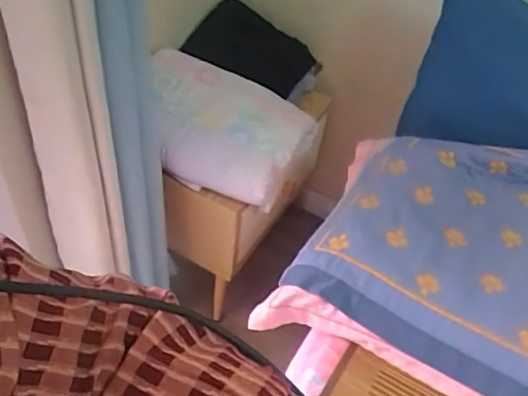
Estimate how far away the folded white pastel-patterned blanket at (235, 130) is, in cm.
114.6
